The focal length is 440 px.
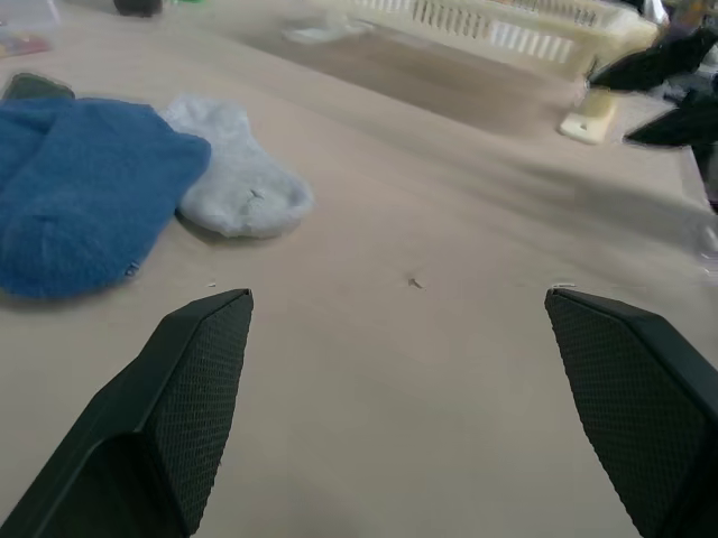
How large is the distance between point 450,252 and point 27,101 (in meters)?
0.27

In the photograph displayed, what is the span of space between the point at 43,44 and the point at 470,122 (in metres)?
0.40

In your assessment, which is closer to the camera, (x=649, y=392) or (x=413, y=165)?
(x=649, y=392)

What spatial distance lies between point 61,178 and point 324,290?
0.14 meters

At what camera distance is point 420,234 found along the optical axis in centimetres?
26.1

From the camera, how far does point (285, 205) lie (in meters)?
0.25

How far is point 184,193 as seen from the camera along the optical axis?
0.787ft

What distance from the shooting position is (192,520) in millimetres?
67

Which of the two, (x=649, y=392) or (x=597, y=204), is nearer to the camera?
(x=649, y=392)

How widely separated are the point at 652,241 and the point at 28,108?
0.40m

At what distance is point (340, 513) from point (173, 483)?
77mm

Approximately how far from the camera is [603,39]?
35.3cm

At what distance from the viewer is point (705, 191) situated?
1.246 feet

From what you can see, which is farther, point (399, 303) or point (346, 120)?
point (346, 120)

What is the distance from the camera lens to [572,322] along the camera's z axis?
0.09 m

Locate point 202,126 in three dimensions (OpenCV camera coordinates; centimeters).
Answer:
(-10.9, -10.2, 31.1)

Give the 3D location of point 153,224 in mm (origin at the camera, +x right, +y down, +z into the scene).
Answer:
(-95, -22, 206)

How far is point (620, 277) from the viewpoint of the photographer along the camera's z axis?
25.8 cm

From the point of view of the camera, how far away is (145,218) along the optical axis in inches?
8.20

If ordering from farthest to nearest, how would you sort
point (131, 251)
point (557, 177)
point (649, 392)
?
point (557, 177)
point (131, 251)
point (649, 392)

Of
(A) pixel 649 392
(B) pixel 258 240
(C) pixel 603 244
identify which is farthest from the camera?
(C) pixel 603 244

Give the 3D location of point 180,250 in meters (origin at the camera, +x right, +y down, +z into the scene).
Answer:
(-0.088, -0.010, 0.220)

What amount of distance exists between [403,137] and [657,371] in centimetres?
33.0
